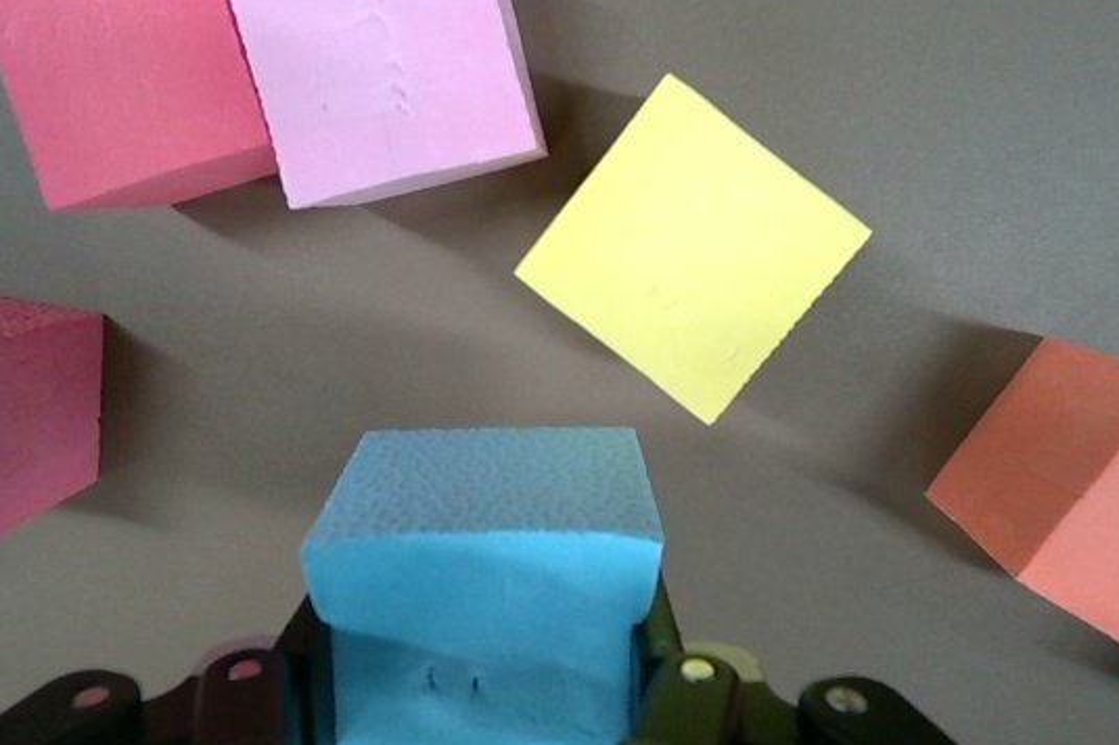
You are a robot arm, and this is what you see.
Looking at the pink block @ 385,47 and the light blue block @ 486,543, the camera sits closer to the light blue block.
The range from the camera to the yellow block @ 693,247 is 8 inches.
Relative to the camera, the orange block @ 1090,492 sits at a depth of 8 inches.
